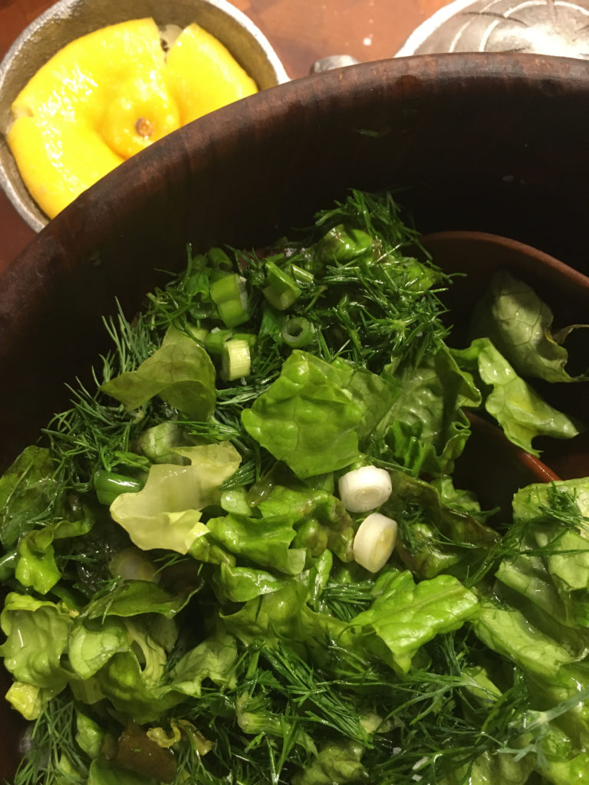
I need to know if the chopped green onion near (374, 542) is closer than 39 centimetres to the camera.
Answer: Yes.
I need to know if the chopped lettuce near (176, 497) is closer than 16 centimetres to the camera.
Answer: No.
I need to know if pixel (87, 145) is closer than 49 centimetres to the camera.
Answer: Yes.
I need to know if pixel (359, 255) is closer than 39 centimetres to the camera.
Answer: Yes.
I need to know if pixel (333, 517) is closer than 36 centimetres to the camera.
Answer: Yes.
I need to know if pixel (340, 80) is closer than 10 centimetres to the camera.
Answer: No.
